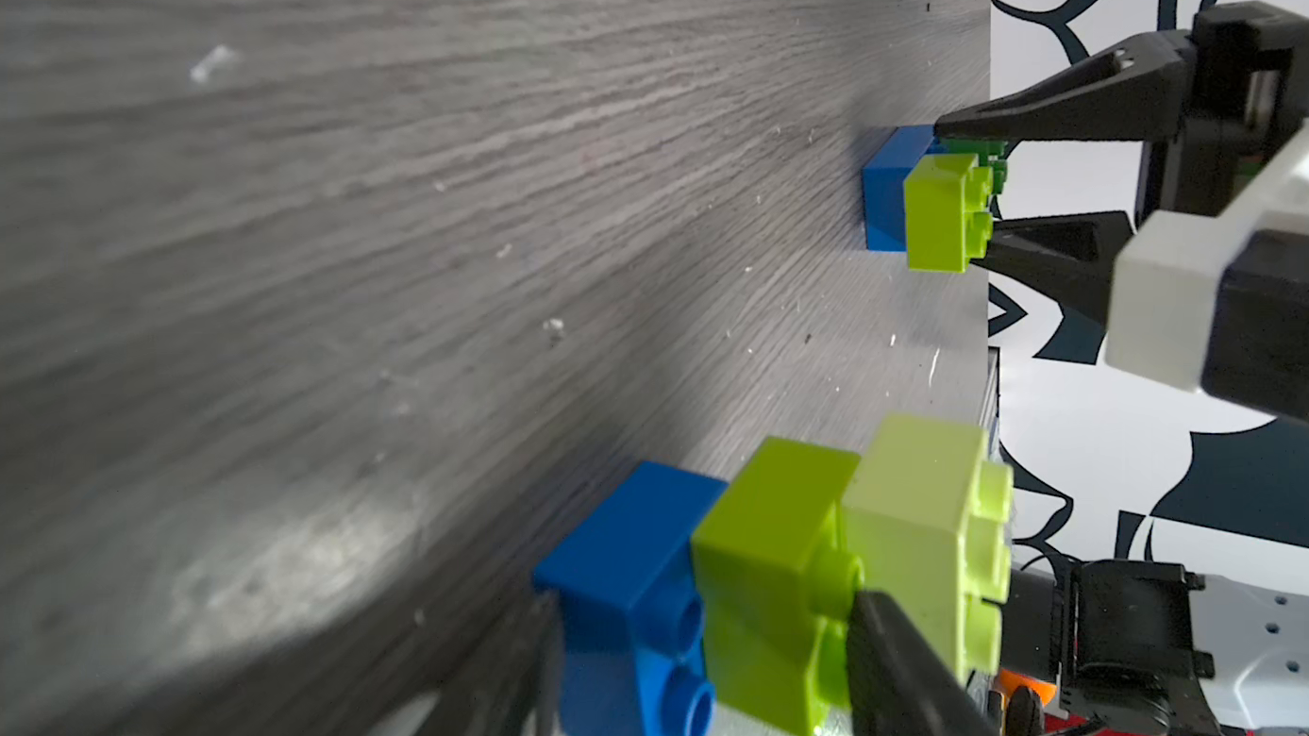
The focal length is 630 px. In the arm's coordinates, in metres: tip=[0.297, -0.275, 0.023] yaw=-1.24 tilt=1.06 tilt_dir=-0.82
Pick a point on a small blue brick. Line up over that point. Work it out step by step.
Small blue brick: pixel (635, 706)
Spot straight below the gripper: (681, 635)
Gap right in the image ≈ -0.014 m
Gap up in the image ≈ -0.001 m
Image right, in the arm's axes = (cos(yaw), sin(yaw)) = (cos(-1.24), sin(-1.24)) = (0.325, -0.946)
Image up, in the arm's axes = (-sin(yaw), cos(yaw)) = (0.946, 0.325)
Move = gap right × image right + gap up × image up = -0.014 × (0.325, -0.946) + (-0.001) × (0.946, 0.325) = (-0.005, 0.013) m
New position = tip + move = (0.297, -0.275) + (-0.005, 0.013) = (0.292, -0.262) m
Distance to move = √((-0.005)² + 0.013²) = 0.014 m
Lined up before moving (within 0.02 m)? 0.014 < 0.02, so yes
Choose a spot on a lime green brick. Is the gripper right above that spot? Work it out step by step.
Lime green brick: pixel (780, 580)
Spot straight below the gripper: (681, 635)
Gap right in the image ≈ -0.001 m
Gap up in the image ≈ 0.014 m
Image right, in the arm's axes = (cos(yaw), sin(yaw)) = (cos(-1.24), sin(-1.24)) = (0.325, -0.946)
Image up, in the arm's axes = (-sin(yaw), cos(yaw)) = (0.946, 0.325)
Move = gap right × image right + gap up × image up = -0.001 × (0.325, -0.946) + 0.014 × (0.946, 0.325) = (0.013, 0.005) m
New position = tip + move = (0.297, -0.275) + (0.013, 0.005) = (0.310, -0.270) m
Distance to move = √(0.013² + 0.005²) = 0.014 m
Lined up (within 0.02 m)? 0.014 < 0.02, so yes
